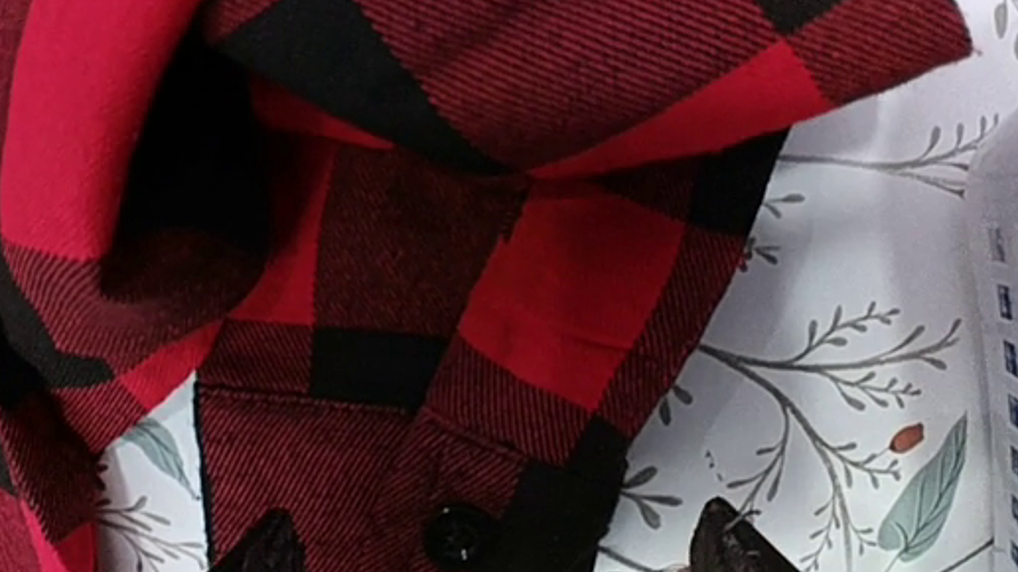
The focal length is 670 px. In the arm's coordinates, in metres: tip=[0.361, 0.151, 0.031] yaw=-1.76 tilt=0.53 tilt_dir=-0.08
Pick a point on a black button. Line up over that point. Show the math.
Black button: pixel (458, 535)
Going straight down, the gripper lands at: (498, 523)
Error right in the image ≈ -0.007 m
Error up in the image ≈ -0.002 m
Image right, in the arm's axes = (cos(yaw), sin(yaw)) = (cos(-1.76), sin(-1.76)) = (-0.188, -0.982)
Image up, in the arm's axes = (-sin(yaw), cos(yaw)) = (0.982, -0.188)
Move = error right × image right + error up × image up = -0.007 × (-0.188, -0.982) + (-0.002) × (0.982, -0.188) = (-0.001, 0.007) m
Target = tip + move = (0.361, 0.151) + (-0.001, 0.007) = (0.360, 0.158) m
Length of the move = √((-0.001)² + 0.007²) = 0.007 m
Lined up to begin with (within 0.02 m)? 0.007 < 0.02, so yes
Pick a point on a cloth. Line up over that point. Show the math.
Cloth: pixel (350, 71)
Going straight down, the gripper lands at: (498, 523)
Error right in the image ≈ -0.017 m
Error up in the image ≈ 0.067 m
Image right, in the arm's axes = (cos(yaw), sin(yaw)) = (cos(-1.76), sin(-1.76)) = (-0.188, -0.982)
Image up, in the arm's axes = (-sin(yaw), cos(yaw)) = (0.982, -0.188)
Move = error right × image right + error up × image up = -0.017 × (-0.188, -0.982) + 0.067 × (0.982, -0.188) = (0.069, 0.004) m
Target = tip + move = (0.361, 0.151) + (0.069, 0.004) = (0.430, 0.155) m
Length of the move = √(0.069² + 0.004²) = 0.069 m
Lined up to begin with (within 0.02 m)? 0.069 ≥ 0.02, so no
